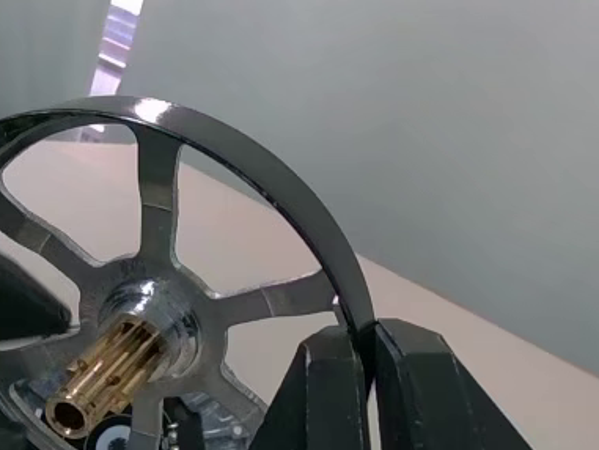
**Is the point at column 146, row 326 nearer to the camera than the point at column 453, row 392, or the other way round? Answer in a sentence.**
In the depth comparison of the point at column 453, row 392 and the point at column 146, row 326, the closer one is the point at column 453, row 392.

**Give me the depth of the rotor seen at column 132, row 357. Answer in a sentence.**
In camera coordinates, the rotor seen at column 132, row 357 has a depth of 11.2 cm.

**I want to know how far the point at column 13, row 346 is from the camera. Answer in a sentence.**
The camera sees the point at column 13, row 346 at a depth of 13.4 cm.

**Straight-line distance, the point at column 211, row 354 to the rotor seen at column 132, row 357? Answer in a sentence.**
The real-world distance between the point at column 211, row 354 and the rotor seen at column 132, row 357 is approximately 1.5 cm.

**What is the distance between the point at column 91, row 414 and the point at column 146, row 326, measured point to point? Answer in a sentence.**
The point at column 146, row 326 lies at a distance from the point at column 91, row 414 of about 1.8 cm.

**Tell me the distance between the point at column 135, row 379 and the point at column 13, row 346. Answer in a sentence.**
From the point at column 135, row 379 to the point at column 13, row 346 it is 3.9 cm.

